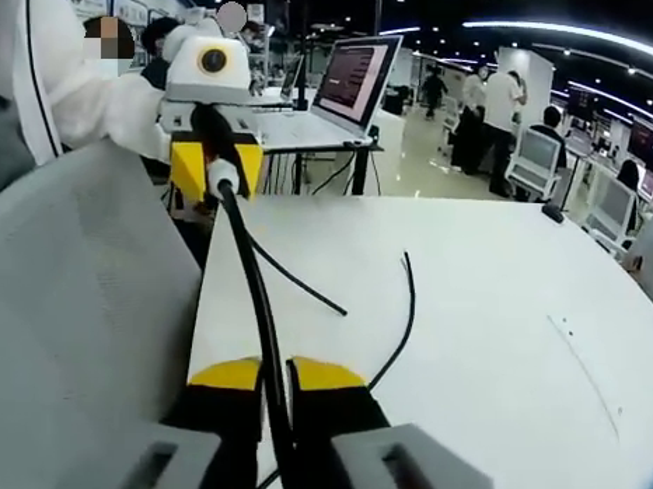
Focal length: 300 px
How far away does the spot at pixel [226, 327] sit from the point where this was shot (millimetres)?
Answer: Looks like 345 mm.
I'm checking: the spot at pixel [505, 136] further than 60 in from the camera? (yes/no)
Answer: Yes
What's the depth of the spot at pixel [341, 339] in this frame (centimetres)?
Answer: Roughly 35.5 cm.
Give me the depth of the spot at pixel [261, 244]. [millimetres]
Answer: Roughly 505 mm.
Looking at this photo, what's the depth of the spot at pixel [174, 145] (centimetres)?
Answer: About 17.0 cm from the camera.
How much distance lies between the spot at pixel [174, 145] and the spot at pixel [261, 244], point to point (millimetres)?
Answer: They're about 342 mm apart.
